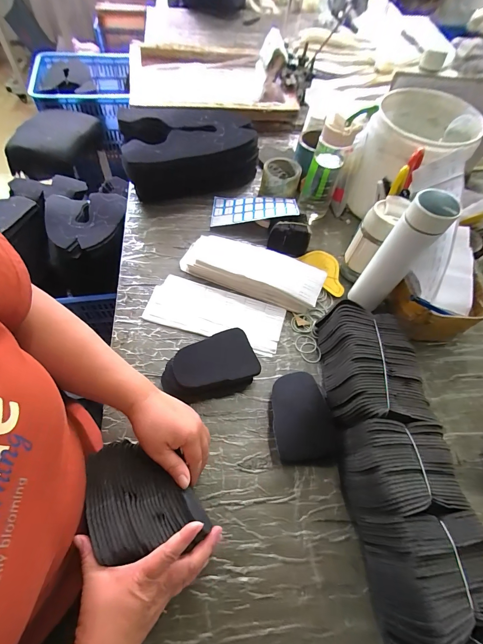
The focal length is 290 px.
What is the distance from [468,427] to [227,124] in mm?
812

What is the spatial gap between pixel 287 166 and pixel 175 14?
103.5 cm

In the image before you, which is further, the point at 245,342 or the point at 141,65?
the point at 141,65

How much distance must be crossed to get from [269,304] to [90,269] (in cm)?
46.0

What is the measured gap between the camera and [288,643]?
0.32m

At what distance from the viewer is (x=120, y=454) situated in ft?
1.15

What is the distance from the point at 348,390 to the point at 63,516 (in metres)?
0.39

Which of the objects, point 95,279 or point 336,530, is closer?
point 336,530

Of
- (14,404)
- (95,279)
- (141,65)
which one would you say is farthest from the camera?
(141,65)

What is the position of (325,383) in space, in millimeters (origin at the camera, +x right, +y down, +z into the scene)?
(144, 114, 509)

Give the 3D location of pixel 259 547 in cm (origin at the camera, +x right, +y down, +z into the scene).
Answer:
(2.4, 31.6, 37.0)

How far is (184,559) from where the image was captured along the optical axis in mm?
286

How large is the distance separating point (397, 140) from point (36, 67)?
5.366ft

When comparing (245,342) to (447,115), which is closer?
(245,342)

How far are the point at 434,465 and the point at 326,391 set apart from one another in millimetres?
174

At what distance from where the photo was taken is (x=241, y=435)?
17.99 inches

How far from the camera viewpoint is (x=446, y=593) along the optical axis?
0.967ft

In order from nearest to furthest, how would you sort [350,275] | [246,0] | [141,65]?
[350,275] → [141,65] → [246,0]

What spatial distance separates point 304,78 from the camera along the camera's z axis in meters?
1.02

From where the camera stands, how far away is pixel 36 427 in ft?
0.67

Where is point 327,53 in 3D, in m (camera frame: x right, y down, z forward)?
(0.299, -0.944, 1.197)

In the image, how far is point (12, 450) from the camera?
0.18 meters

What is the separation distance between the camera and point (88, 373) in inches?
13.38
